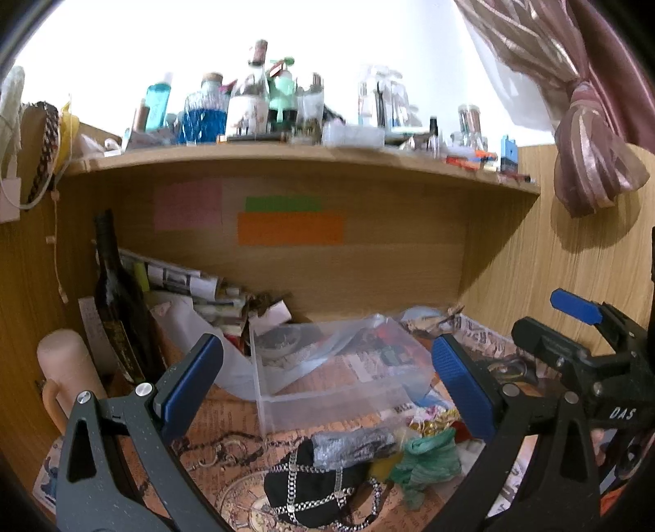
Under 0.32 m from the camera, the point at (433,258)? No.
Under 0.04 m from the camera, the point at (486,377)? No.
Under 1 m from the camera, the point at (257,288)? Yes.
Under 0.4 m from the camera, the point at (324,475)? Yes.
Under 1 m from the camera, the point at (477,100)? Yes.
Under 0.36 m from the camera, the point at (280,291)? No.
